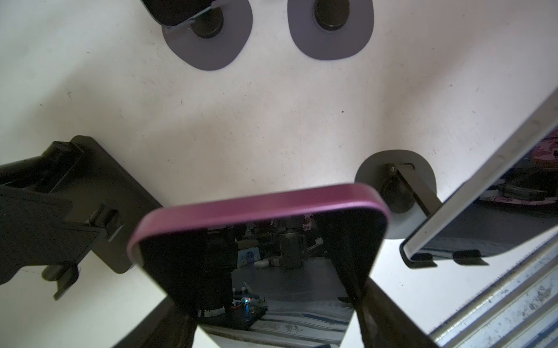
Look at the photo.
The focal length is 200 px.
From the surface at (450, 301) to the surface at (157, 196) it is 308 millimetres.
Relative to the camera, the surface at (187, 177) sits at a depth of 189 millimetres.
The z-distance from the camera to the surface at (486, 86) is 191 millimetres.
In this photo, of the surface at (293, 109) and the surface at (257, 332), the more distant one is the surface at (293, 109).
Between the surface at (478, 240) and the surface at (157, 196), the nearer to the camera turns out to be the surface at (478, 240).
